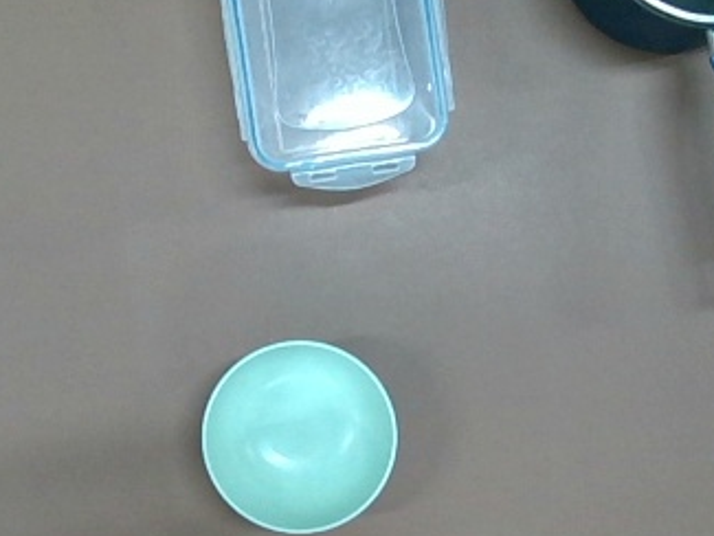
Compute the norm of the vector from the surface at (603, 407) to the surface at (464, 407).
Roughly 10.4 cm.

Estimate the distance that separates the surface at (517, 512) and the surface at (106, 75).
Roughly 44.4 cm.

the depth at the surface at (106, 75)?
Roughly 62.9 cm.

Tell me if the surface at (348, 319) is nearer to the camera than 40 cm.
No.

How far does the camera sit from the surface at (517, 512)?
Roughly 63.3 cm.

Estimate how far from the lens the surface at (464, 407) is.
Roughly 63.6 cm.

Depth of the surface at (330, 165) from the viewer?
Roughly 57.9 cm.

